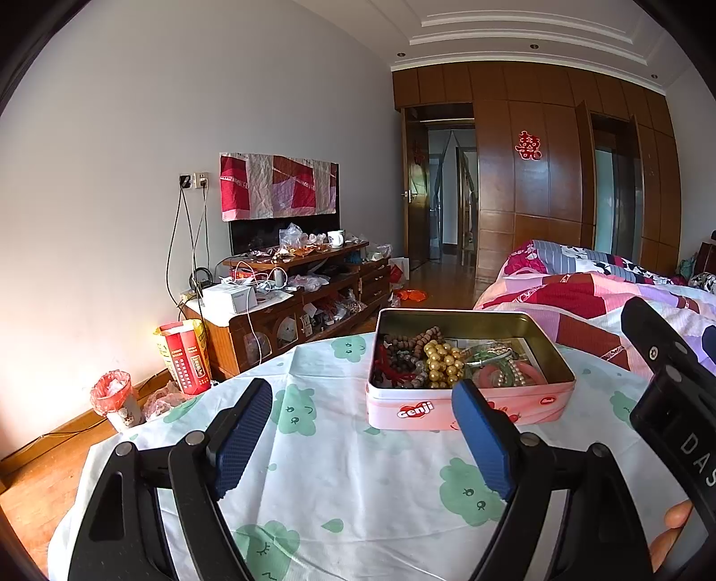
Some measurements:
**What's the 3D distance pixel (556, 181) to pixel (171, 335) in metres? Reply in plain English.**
Estimated: 3.39 meters.

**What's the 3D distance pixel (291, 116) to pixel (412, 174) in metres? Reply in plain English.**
Estimated: 1.92 meters.

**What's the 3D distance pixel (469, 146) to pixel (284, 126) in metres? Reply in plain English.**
Estimated: 3.00 meters.

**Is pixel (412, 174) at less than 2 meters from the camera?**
No.

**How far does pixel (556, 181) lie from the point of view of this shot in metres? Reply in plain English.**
I'd estimate 2.09 meters.

